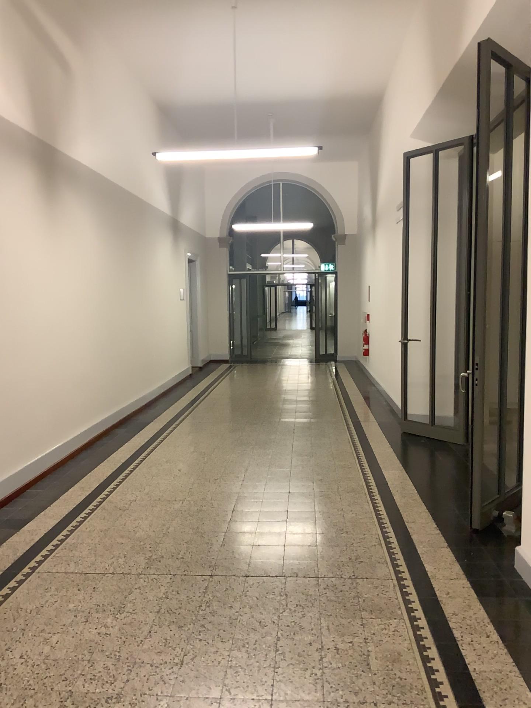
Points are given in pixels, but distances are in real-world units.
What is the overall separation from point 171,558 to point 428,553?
1.52 metres

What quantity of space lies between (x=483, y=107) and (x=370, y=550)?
9.91 ft

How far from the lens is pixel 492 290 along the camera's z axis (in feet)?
12.3

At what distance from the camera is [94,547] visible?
3.61 meters

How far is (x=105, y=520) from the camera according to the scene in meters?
4.04

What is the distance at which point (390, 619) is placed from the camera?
9.16 feet

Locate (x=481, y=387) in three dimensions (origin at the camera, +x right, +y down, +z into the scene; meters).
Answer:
(1.40, 0.27, 3.81)

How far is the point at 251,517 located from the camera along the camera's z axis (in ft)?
13.4

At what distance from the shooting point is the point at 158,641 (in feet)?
8.65

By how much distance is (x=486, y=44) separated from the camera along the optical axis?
397 centimetres

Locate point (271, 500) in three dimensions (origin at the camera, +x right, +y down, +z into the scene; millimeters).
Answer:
(50, 1154, 4395)

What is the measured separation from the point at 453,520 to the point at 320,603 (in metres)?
1.45

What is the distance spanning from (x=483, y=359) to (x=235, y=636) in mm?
2270

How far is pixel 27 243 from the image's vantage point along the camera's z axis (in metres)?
4.89

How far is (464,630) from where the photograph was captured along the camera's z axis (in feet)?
8.81

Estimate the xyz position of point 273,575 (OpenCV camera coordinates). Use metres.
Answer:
(0.05, 1.26, 3.24)

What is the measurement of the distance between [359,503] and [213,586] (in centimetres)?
155

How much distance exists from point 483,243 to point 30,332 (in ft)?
11.9
